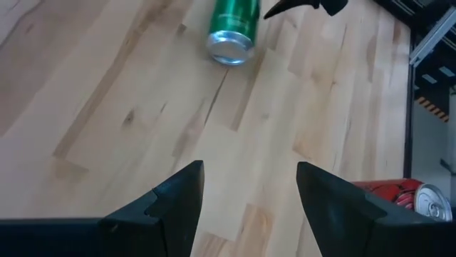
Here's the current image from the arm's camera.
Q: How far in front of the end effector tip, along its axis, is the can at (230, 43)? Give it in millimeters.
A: Approx. 220 mm.
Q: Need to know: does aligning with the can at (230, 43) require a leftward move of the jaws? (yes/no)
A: Yes.
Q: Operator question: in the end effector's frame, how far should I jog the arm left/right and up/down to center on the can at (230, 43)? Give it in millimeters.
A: 10 mm left; 59 mm up.
